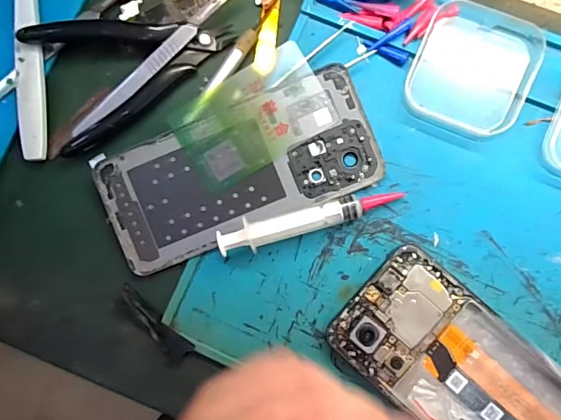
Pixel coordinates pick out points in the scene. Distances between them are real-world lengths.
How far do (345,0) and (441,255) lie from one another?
158mm

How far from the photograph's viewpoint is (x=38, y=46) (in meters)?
0.26

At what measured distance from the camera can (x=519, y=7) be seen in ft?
0.82

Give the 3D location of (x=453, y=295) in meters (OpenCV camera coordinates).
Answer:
(0.095, 0.047, 0.229)

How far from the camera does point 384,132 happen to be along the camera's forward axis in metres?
0.25

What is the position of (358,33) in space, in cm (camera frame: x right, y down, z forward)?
(4.6, -10.3, 25.2)

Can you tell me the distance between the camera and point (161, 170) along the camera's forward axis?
0.25 meters

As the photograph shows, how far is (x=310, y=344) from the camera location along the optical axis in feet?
0.79

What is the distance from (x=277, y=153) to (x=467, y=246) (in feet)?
0.39

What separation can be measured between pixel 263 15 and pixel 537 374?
258 mm

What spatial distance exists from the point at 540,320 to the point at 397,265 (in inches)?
3.33

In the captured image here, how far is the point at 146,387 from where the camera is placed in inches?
9.68

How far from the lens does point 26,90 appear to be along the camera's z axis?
25.9cm

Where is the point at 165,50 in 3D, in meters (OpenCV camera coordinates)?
(-0.067, -0.094, 0.258)

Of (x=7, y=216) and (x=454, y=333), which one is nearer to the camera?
(x=454, y=333)

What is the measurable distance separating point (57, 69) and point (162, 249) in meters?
0.13

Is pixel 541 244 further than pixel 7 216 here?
No

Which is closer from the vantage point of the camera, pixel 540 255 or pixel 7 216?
pixel 540 255

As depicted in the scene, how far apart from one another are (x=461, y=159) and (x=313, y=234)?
95mm

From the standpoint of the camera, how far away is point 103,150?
26.3 centimetres

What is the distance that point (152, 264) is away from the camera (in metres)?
0.25
